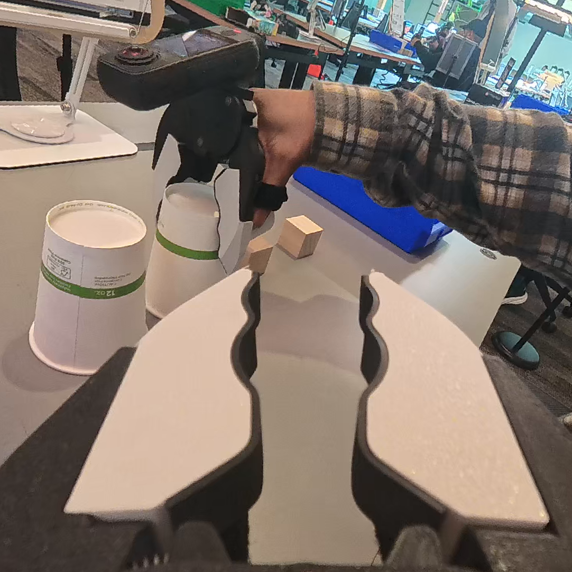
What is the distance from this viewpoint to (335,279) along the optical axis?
0.57 metres

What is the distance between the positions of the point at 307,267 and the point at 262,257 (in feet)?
0.29

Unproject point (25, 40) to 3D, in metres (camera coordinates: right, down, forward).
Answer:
(-1.879, -1.772, 3.343)

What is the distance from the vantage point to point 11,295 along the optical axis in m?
0.38

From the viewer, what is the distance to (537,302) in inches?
98.77

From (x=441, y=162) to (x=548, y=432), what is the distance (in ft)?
1.09

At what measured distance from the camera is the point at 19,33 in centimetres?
342.8

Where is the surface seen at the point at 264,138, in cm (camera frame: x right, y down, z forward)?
(-1.6, -11.8, 35.5)

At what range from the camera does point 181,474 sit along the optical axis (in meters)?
0.07

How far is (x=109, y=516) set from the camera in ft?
0.20

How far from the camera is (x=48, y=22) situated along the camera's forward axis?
1.684 feet

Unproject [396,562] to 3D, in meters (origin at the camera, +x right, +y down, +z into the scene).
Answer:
(0.015, 0.037, 0.053)

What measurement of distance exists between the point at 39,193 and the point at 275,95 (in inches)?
12.61

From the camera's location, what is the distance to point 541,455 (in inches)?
2.64

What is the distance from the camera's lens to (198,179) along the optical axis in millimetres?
406

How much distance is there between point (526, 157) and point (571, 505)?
1.192 feet
